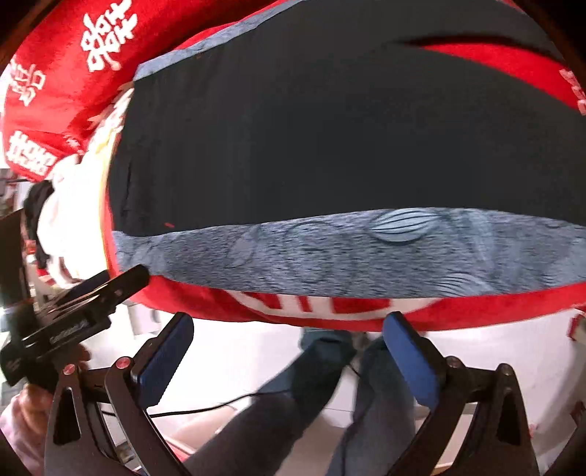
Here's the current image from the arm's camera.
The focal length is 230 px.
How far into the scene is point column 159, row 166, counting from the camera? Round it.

20 cm.

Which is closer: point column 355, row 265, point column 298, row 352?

Point column 355, row 265.

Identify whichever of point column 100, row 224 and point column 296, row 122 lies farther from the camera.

Point column 100, row 224.

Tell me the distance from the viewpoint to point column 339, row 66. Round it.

12 cm.

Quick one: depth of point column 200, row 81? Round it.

19 cm.

